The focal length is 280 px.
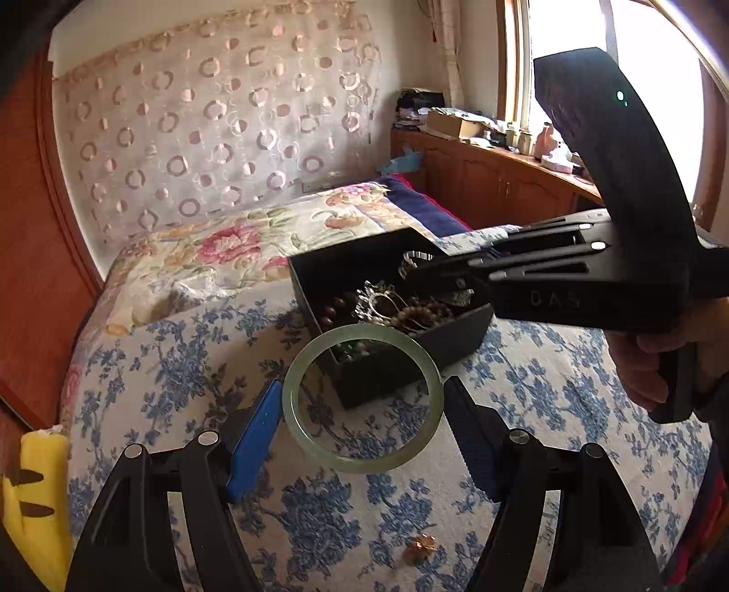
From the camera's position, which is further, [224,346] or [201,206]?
[201,206]

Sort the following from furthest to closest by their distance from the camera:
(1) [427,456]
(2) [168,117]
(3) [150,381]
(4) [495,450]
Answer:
(2) [168,117] → (3) [150,381] → (1) [427,456] → (4) [495,450]

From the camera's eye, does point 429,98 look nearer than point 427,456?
No

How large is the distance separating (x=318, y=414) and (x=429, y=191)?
1.930m

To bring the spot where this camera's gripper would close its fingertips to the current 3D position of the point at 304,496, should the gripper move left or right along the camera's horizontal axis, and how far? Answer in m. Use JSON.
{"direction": "left", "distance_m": 0.038}

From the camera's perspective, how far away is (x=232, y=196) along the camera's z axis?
1708 mm

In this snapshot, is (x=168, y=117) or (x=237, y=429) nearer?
(x=237, y=429)

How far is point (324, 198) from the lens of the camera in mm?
1231

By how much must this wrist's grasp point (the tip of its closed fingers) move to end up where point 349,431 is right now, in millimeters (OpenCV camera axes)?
(-10, 49, 50)

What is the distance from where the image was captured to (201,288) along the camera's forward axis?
0.753 m

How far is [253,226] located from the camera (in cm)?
106.6

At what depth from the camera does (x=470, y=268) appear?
12.9cm

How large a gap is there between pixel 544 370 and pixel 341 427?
180mm

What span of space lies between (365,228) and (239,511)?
98.2cm

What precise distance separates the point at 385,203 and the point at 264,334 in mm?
1084

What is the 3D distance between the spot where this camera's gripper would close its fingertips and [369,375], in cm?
4.3

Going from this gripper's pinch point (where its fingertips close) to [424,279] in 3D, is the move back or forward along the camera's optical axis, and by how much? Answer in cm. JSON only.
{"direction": "forward", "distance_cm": 3.0}

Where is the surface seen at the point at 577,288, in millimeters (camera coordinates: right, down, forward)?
(67, -7, 69)

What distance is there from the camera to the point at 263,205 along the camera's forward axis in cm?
186.0

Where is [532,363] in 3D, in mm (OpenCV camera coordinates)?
(149, 47, 214)

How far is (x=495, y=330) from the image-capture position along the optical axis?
0.802 ft

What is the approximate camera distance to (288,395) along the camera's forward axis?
0.377 ft

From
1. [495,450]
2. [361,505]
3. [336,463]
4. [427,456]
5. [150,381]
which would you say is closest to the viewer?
[495,450]

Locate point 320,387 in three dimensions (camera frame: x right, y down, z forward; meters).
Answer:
(-0.033, 0.059, 0.208)

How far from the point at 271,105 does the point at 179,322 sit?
1851mm

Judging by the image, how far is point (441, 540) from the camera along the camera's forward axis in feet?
0.397

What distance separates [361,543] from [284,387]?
109 mm
